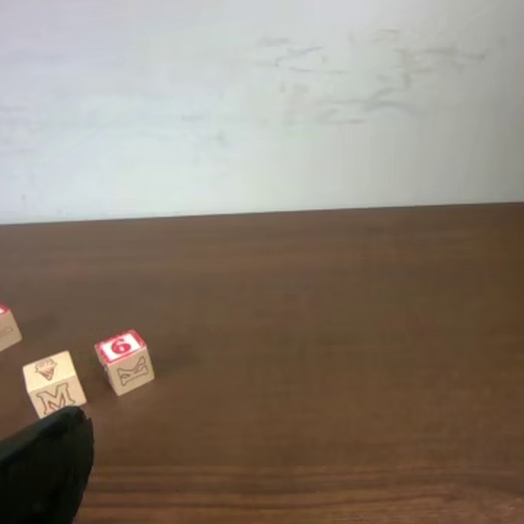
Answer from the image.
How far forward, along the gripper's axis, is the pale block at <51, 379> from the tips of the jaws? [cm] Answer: 18.2 centimeters
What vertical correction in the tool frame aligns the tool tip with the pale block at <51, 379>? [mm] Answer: 133 millimeters down
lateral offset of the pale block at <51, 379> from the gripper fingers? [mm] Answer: 181 millimeters left
